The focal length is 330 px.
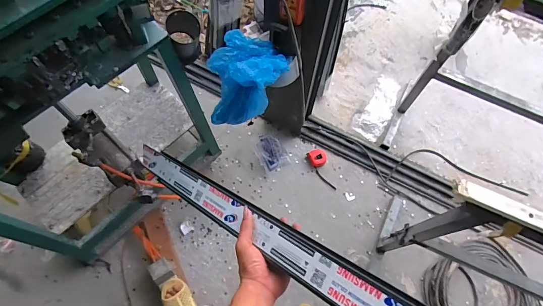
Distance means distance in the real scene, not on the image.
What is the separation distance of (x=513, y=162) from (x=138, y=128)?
161.0cm

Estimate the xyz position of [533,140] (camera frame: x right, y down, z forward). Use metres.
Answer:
(1.181, -0.058, 1.512)

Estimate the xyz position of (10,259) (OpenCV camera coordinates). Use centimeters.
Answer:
(-103.2, 42.2, 132.6)

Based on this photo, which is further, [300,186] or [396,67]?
[396,67]

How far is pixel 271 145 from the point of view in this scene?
145.5 cm

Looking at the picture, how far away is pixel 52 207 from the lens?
1.151 metres

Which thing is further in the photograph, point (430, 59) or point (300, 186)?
point (300, 186)

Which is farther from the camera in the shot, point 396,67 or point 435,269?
point 396,67

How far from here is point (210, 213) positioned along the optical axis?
2.067ft

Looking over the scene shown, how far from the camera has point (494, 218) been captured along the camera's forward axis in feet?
2.252

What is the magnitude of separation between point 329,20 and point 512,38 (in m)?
1.285

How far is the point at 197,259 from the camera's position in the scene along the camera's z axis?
136.8 centimetres

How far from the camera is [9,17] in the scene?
56.9 centimetres

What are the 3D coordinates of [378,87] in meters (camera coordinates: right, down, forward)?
(0.524, -0.321, 1.646)

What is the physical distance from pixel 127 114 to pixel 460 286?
1442 mm

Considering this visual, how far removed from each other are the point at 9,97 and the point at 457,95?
5.548 ft

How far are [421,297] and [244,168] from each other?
863 mm

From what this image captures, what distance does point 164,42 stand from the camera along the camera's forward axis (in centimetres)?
82.5

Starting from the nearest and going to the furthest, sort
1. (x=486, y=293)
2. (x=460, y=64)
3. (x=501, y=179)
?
1. (x=460, y=64)
2. (x=486, y=293)
3. (x=501, y=179)

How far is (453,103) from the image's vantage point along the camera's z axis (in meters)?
1.592

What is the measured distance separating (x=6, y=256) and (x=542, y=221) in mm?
1746

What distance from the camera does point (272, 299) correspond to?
1.633 feet

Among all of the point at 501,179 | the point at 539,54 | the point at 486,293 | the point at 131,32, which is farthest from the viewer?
the point at 539,54
